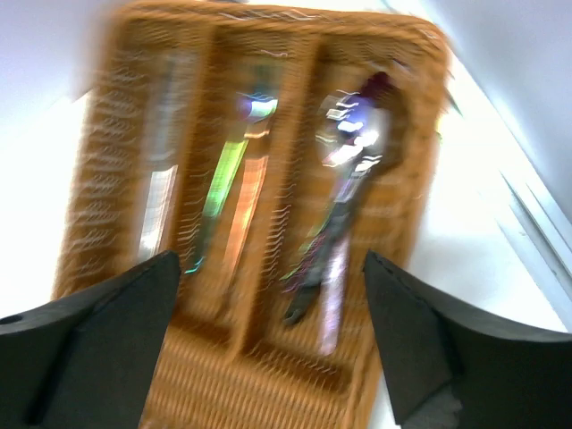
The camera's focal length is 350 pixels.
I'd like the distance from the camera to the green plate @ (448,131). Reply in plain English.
I can't spot any green plate.

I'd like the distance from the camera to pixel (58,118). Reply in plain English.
Around 39.7 centimeters.

